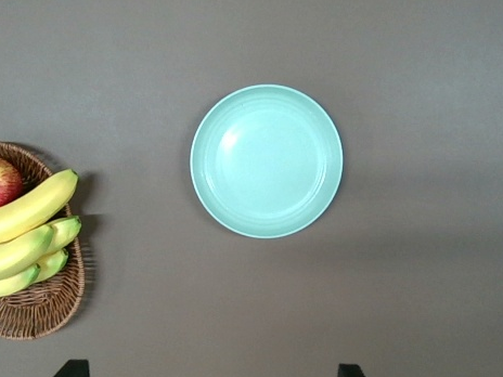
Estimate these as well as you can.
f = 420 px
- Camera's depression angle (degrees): 84 deg
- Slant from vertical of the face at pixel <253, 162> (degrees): 89 deg
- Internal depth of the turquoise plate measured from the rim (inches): 0.7 inches
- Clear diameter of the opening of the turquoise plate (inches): 7.3 inches
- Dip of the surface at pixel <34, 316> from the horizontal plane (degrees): 29 deg
